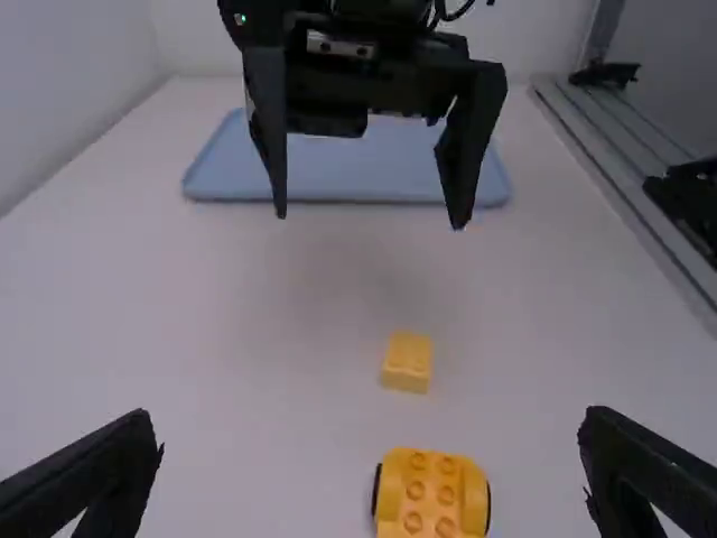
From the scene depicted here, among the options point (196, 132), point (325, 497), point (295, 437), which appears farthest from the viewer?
point (196, 132)

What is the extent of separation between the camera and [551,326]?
355 millimetres

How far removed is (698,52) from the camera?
0.740 meters

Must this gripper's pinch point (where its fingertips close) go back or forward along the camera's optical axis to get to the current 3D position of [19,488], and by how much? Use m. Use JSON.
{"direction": "back", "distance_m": 0.033}

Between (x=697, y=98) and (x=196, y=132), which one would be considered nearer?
(x=196, y=132)

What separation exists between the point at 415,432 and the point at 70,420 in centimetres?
22.7

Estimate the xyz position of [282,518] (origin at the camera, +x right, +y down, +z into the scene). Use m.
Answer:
(-0.047, 0.136, 0.241)

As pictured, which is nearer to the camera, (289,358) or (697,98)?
(289,358)

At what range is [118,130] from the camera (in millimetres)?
650

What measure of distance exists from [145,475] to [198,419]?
215 mm

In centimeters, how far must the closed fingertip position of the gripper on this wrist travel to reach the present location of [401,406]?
21.1

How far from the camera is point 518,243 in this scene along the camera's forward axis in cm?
44.4

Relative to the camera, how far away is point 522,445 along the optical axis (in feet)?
0.905

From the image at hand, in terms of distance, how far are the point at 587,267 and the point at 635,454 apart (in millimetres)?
378

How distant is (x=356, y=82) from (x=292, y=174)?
1.001 ft

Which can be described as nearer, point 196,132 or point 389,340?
point 389,340

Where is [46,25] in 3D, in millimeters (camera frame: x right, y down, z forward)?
(-407, -314, 549)

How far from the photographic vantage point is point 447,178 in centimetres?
25.9

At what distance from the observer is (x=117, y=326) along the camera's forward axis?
0.349 metres

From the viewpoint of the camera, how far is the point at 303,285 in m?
0.391

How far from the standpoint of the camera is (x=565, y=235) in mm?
456

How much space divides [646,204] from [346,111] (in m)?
0.362

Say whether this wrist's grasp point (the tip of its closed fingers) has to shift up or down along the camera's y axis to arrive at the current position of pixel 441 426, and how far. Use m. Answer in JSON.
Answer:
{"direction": "down", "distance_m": 0.066}

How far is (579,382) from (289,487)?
0.212 meters

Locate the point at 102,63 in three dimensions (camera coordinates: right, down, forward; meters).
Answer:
(-0.404, -0.319, 0.658)

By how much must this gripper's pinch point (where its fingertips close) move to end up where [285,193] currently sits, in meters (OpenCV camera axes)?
(-0.043, -0.075, 0.127)

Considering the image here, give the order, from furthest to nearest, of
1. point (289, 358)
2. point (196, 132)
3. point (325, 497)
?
1. point (196, 132)
2. point (289, 358)
3. point (325, 497)
